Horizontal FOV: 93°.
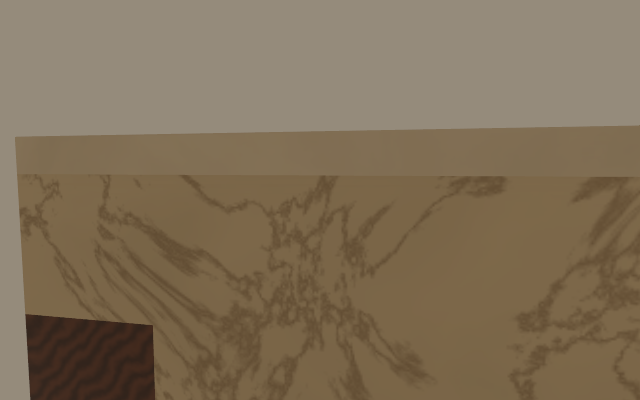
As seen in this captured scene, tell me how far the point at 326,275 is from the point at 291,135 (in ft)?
0.63

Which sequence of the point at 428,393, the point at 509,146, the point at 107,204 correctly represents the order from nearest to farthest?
the point at 509,146, the point at 428,393, the point at 107,204

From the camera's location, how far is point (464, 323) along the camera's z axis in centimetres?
38.4

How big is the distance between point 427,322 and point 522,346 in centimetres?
11.6

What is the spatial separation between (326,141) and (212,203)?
0.595 ft

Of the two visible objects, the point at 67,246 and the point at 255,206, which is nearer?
the point at 255,206

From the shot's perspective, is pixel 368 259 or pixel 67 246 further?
pixel 67 246

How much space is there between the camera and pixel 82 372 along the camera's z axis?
0.48 metres

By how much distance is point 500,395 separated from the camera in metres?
0.38

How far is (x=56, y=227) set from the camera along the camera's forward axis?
0.47 meters

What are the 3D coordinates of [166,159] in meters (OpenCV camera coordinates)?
(-0.219, -0.058, 0.432)

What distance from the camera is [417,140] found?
0.38 meters

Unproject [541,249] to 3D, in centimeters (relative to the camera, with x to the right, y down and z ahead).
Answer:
(26.7, 6.0, 36.5)

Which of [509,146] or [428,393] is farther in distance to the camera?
[428,393]

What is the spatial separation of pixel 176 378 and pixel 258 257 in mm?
229

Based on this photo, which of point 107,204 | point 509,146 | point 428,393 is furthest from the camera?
point 107,204

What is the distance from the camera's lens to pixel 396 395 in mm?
403

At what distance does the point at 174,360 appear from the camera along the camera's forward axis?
45.1 cm

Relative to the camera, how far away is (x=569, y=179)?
1.166 ft

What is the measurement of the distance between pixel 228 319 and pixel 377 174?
29.2 cm

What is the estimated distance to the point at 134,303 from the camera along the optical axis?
0.46 metres

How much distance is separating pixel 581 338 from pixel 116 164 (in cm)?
65.6

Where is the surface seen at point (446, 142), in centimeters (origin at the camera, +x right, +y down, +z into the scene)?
(15.6, -7.1, 37.4)
